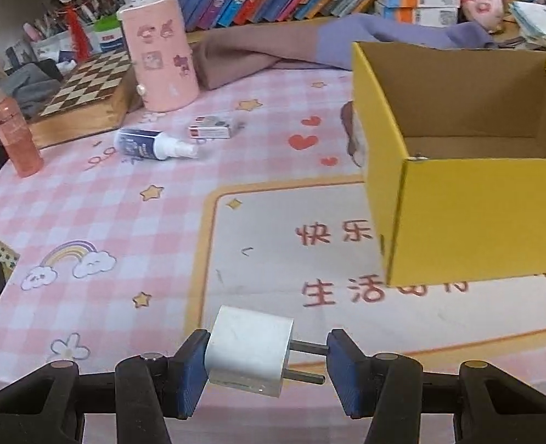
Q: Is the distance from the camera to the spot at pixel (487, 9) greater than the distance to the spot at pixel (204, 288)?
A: Yes
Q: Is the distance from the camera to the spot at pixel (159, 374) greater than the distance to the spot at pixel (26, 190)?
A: No
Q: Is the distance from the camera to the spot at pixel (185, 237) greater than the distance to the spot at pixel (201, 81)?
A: No
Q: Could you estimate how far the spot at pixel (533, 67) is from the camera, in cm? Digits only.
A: 36.7
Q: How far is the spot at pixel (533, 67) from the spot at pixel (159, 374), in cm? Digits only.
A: 46.9
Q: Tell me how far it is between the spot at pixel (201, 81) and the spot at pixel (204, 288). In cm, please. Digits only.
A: 40.2
